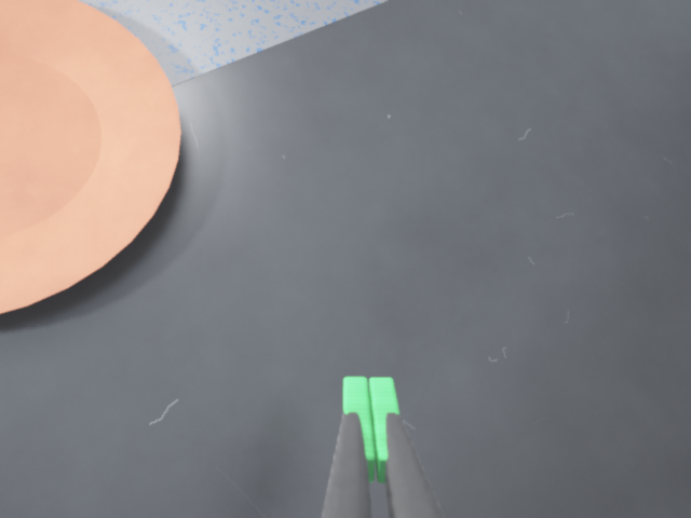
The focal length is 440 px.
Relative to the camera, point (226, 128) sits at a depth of 12 inches.
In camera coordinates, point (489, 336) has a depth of 12 inches.
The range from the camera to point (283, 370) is 11 inches.
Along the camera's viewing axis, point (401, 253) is 12 inches out.
